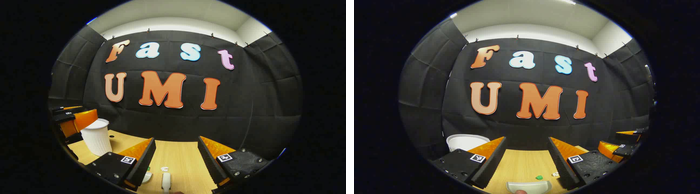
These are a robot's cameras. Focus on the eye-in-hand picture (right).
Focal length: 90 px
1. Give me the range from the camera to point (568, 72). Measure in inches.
23.6 inches
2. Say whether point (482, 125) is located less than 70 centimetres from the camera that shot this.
yes
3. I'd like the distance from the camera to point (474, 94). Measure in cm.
53.9 centimetres
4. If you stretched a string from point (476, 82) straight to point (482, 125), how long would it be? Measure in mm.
354 millimetres
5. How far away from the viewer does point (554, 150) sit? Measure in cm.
9.2 centimetres
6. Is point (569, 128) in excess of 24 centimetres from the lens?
yes
